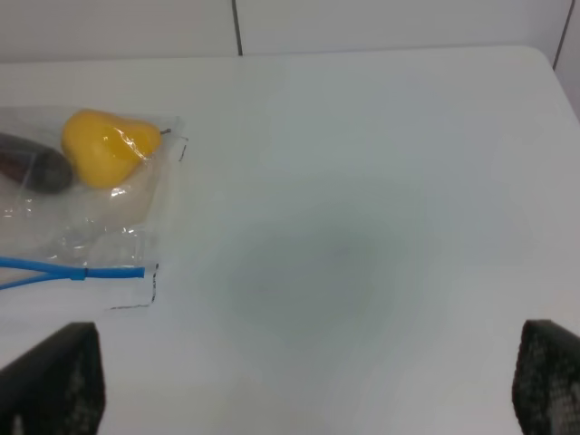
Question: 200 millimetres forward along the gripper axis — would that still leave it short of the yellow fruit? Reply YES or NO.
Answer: YES

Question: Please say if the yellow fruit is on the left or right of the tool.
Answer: left

